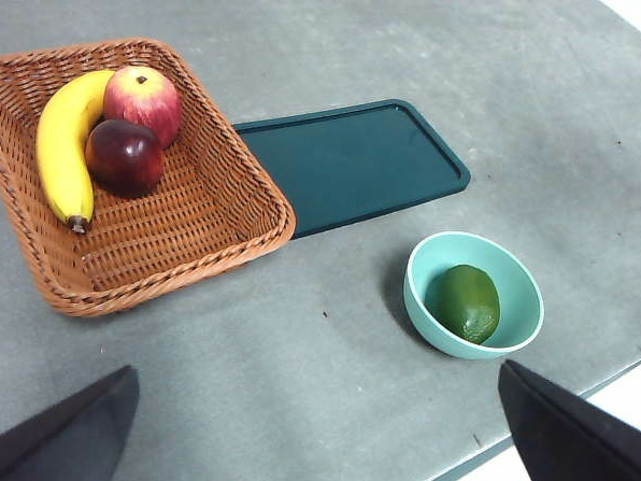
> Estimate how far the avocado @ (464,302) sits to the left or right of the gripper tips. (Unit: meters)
0.121 m to the right, roughly.
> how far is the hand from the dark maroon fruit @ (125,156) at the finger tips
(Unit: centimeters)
About 34.5 cm.
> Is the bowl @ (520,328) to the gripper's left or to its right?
Going by the photo, right.
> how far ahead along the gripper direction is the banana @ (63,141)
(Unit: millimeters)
315 mm in the pointing direction.
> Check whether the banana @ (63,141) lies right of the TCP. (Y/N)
N
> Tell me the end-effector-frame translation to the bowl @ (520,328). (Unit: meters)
Shift 0.168 m to the right, 0.131 m down and 0.265 m forward.
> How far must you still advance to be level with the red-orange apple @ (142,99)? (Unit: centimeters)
I'd say 34.7 cm.
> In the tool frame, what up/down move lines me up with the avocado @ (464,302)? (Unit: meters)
Move the gripper 0.110 m down.
